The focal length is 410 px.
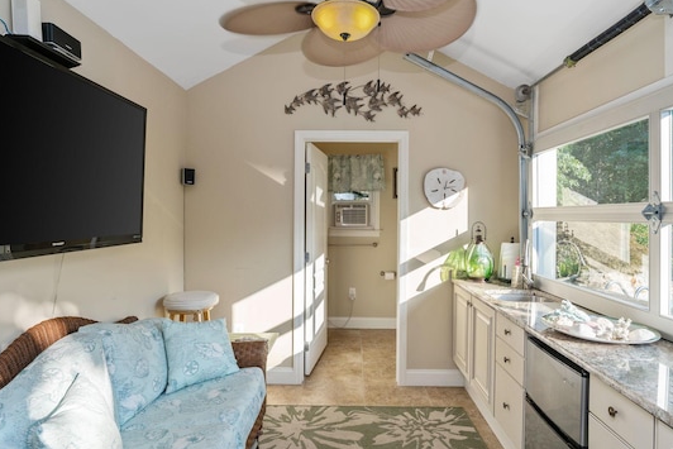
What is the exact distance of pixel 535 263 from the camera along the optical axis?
3.11m

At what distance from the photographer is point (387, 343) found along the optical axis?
452cm

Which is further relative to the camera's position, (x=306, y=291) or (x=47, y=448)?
(x=306, y=291)

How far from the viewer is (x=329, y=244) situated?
5.09 metres

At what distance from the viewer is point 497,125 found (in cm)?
330

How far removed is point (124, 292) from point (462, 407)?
243cm

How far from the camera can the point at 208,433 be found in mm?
1691

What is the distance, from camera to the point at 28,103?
1527 mm

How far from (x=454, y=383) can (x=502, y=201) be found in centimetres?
154

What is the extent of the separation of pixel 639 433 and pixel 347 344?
3.39m

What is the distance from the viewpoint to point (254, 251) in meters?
3.39

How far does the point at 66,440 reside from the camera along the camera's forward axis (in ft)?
3.99

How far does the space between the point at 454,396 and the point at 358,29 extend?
2786mm

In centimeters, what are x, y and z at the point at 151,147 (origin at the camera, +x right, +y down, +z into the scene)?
(-126, -52, 281)

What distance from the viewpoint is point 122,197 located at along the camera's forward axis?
2.18 metres

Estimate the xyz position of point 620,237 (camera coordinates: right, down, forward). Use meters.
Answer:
(1.54, 0.07, 2.18)

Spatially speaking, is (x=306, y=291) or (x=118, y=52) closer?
(x=118, y=52)

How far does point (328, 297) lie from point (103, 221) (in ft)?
11.2

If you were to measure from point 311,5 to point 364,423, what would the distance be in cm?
249

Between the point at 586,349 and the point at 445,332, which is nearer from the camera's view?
the point at 586,349

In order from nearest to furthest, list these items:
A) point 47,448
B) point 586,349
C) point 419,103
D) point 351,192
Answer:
point 47,448, point 586,349, point 419,103, point 351,192

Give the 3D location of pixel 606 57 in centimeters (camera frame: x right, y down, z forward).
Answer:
(148, -91, 220)

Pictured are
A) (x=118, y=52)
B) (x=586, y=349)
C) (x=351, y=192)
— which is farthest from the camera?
(x=351, y=192)
